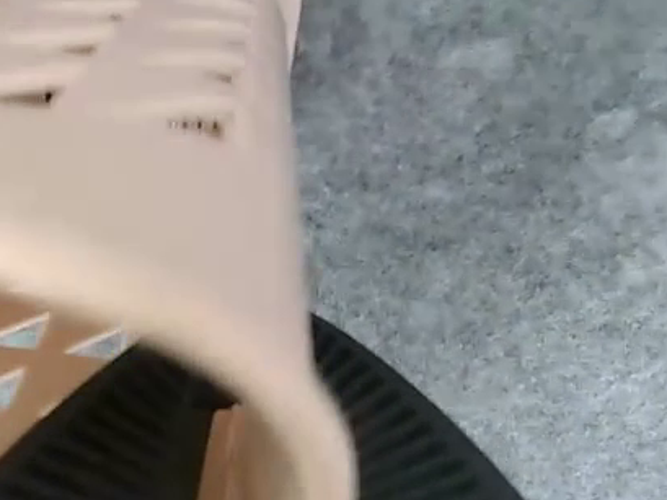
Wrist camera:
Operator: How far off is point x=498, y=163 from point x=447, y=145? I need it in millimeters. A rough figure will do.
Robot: Taking depth into account, point x=447, y=145 and point x=498, y=163 are 15 mm apart.
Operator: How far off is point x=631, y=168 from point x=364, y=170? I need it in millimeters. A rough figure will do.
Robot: Taking depth into account, point x=364, y=170 and point x=631, y=168 are 74 mm apart.
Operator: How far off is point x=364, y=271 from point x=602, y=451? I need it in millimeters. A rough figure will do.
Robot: Taking depth into account, point x=602, y=451 and point x=364, y=271 are 105 mm apart.
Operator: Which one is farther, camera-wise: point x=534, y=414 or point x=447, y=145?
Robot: Of the two, point x=534, y=414 and point x=447, y=145, the farther is point x=534, y=414.
